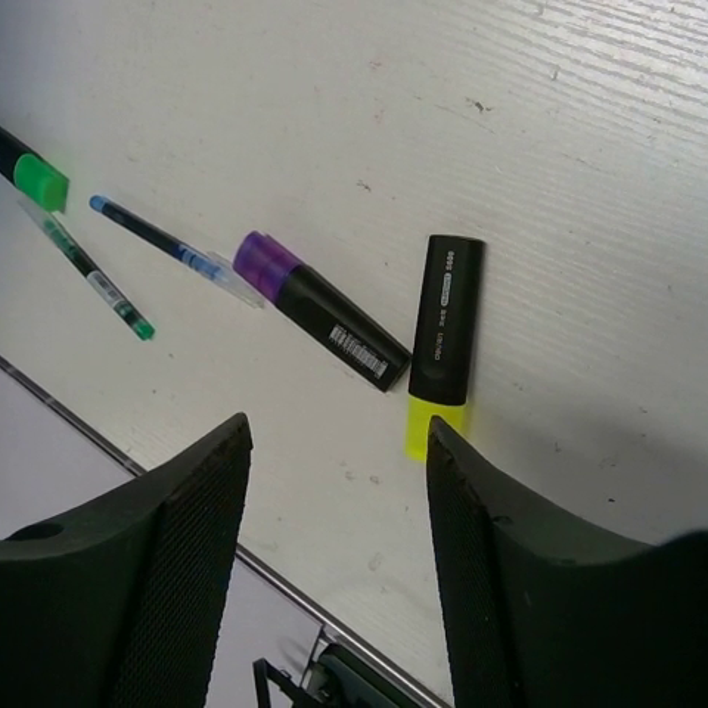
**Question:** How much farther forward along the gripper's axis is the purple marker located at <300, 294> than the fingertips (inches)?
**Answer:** The remaining forward travel before the fingers are even with the purple marker located at <300, 294> is 4.9 in.

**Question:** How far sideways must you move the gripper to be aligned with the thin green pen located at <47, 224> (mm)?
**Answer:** Lining my fingers up with the thin green pen located at <47, 224> takes a sideways move of 209 mm to the left.

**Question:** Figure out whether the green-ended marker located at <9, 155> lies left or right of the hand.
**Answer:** From the hand's current position, the green-ended marker located at <9, 155> is to the left.

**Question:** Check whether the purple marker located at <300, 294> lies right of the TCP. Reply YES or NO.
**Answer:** NO.

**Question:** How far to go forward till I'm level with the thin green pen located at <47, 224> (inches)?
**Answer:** In the gripper's forward direction, the gap from the tips to the thin green pen located at <47, 224> measures 9.3 in.

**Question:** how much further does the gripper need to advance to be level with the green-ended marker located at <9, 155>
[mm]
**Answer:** Along the gripper's pointing direction, the green-ended marker located at <9, 155> lies ahead of the fingertips by 264 mm.

